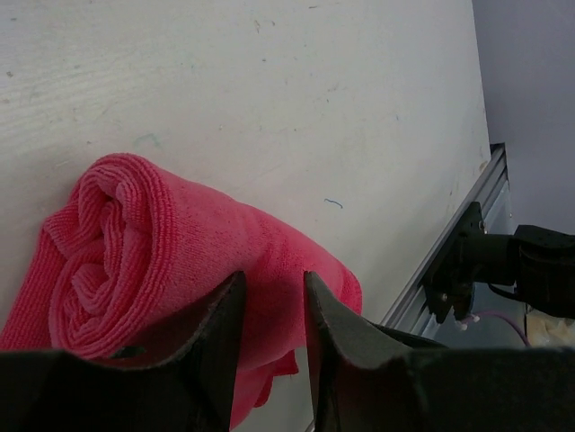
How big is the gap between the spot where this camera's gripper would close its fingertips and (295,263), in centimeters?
1.4

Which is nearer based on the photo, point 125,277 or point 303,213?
point 125,277

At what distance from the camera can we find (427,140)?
15.88 inches

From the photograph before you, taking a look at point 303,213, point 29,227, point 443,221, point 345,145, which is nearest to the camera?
point 29,227

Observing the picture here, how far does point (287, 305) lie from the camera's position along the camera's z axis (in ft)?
0.510

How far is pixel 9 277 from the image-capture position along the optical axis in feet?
0.426

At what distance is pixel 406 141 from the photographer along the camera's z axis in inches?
14.43

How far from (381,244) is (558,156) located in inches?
18.70

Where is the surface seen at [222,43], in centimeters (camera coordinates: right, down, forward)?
(-4.0, -9.9, 19.7)

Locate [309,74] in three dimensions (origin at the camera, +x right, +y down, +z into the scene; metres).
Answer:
(0.012, -0.104, 0.252)

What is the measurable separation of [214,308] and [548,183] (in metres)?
0.717

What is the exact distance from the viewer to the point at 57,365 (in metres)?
0.033

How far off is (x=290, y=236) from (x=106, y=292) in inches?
3.12

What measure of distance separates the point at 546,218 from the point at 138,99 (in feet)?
2.420

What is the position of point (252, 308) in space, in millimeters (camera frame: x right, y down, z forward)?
(-17, 37, 147)

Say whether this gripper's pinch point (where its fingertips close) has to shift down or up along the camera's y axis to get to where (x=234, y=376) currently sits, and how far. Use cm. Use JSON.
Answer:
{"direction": "down", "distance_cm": 2.8}

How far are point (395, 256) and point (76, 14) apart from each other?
1.012ft

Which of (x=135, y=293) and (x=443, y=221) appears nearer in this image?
(x=135, y=293)

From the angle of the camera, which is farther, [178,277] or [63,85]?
[63,85]

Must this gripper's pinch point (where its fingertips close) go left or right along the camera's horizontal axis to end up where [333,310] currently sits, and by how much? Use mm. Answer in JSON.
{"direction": "right", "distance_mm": 20}

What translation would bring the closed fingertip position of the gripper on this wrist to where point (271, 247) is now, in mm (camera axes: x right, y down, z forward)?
(-1, -12, 3)

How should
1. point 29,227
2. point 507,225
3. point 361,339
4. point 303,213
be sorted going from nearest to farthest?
point 361,339, point 29,227, point 303,213, point 507,225

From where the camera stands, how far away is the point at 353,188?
11.61 inches

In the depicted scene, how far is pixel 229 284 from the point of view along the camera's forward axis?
4.85 inches

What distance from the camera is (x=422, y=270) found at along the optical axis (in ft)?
1.282

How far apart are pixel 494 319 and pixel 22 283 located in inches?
26.50

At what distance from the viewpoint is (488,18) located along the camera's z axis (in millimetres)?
552
